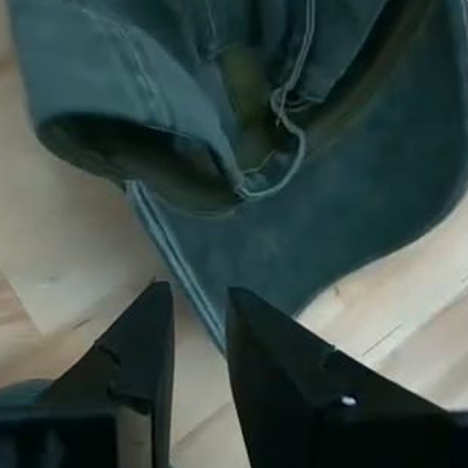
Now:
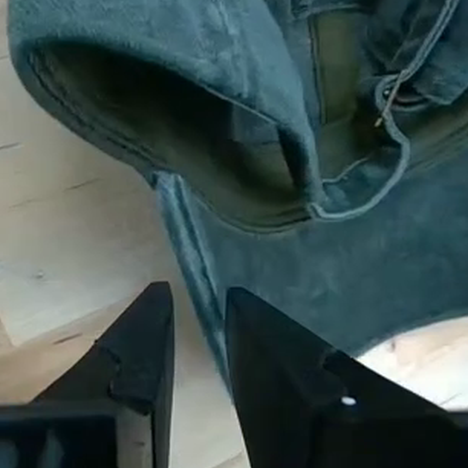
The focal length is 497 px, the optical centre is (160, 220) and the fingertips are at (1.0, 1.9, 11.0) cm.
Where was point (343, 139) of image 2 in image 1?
[260, 137]
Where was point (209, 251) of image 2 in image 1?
[172, 232]
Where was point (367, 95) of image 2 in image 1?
[267, 104]
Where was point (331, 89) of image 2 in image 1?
[243, 103]
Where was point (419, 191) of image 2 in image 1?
[324, 165]
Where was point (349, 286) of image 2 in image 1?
[288, 248]
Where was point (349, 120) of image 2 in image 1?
[261, 122]
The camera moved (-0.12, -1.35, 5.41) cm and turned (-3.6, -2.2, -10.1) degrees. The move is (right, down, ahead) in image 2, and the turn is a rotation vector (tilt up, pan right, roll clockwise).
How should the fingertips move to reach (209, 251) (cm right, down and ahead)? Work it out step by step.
Match in image 1: (172, 232)
Lens distortion: small
With the camera's turn undone = (172, 232) rotated by (3.6, 2.2, 10.1) degrees = (191, 205)
Disparity in y = 205 - 251 = -46 px
Pixels from centre = 205 - 220 = -15 px
Depth = (focal length × move down - pixels from centre × move ahead) / disparity = (497 × (-1.35) - (-15) × 5.41) / (-46) = (-670.95 - (-81.15)) / (-46) = -589.8 / (-46) = 12.8 cm
Right of the camera = (x - centre x) × depth / focal length = (209 - 160) × 12.8 / 497 = 1.3 cm
Down from the camera = (y - centre y) × depth / focal length = (251 - 220) × 12.8 / 497 = 0.8 cm
From the fingertips = (right, down, depth) - fingertips = (1.3, 0.8, 12.8) - (1.0, 1.9, 11.0) = (0.3, -1.1, 1.8) cm
Is that point where the fingertips would close? no
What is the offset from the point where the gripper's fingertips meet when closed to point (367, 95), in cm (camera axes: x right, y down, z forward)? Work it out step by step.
Match in image 1: (267, 104)
Lens distortion: small
With the camera's turn undone = (267, 104) rotated by (3.6, 2.2, 10.1) degrees = (311, 92)
Disparity in x = 311 - 367 = -56 px
Pixels from centre = 311 - 160 = 151 px
Depth = (focal length × move right - pixels from centre × move ahead) / disparity = (497 × (-0.12) - 151 × 5.41) / (-56) = (-59.64 - 816.91) / (-56) = -876.55 / (-56) = 15.7 cm
Right of the camera = (x - centre x) × depth / focal length = (367 - 160) × 15.7 / 497 = 6.5 cm
Down from the camera = (y - centre y) × depth / focal length = (95 - 220) × 15.7 / 497 = -3.9 cm
From the fingertips = (right, down, depth) - fingertips = (6.5, -3.9, 15.7) - (1.0, 1.9, 11.0) = (5.5, -5.8, 4.7) cm
Is that point where the fingertips would close? no
